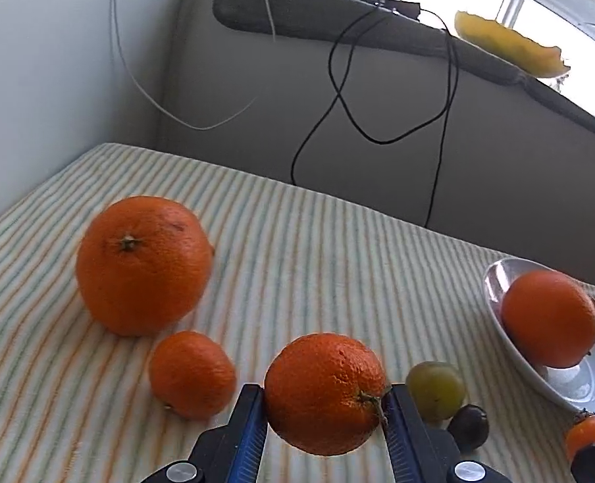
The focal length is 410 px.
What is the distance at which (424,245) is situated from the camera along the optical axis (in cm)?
35.0

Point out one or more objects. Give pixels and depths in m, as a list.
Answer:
- small mandarin (193, 375): 0.149 m

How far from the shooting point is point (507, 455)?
0.585ft

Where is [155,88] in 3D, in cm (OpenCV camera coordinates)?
(-19.0, -20.8, 49.2)

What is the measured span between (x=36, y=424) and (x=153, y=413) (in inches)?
2.17

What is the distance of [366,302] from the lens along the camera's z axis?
26.1 cm

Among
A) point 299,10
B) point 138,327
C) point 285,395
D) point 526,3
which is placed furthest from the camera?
point 526,3

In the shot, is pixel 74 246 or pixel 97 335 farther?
pixel 74 246

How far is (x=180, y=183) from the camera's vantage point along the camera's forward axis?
32.8 centimetres

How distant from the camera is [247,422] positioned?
0.311ft

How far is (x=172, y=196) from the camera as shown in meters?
0.310

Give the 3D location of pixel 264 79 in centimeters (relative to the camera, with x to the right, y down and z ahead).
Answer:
(-4.6, -21.7, 51.1)

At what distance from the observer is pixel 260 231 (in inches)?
11.70

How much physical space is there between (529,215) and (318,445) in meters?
0.617

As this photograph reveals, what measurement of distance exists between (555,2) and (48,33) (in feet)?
4.602

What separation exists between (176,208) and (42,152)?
0.599 ft

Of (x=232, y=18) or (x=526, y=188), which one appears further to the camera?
(x=526, y=188)

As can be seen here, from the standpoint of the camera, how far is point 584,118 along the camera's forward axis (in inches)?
19.17
